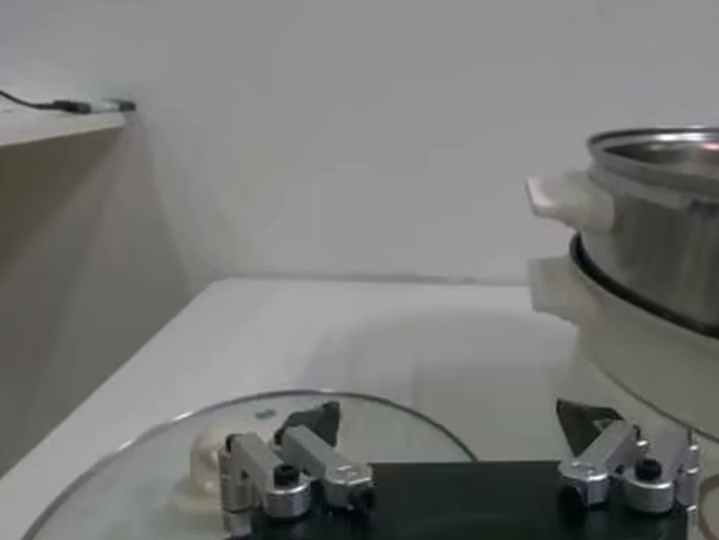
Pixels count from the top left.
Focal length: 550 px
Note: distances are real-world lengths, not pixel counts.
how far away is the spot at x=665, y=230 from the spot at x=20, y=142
553 mm

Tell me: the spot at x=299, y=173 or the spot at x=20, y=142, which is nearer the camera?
the spot at x=20, y=142

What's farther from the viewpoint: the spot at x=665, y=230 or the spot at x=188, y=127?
the spot at x=188, y=127

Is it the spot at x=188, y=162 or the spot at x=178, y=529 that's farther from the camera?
the spot at x=188, y=162

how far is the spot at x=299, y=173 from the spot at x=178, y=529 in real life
442 mm

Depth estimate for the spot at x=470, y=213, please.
666 mm

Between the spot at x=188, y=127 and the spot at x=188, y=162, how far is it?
42 mm

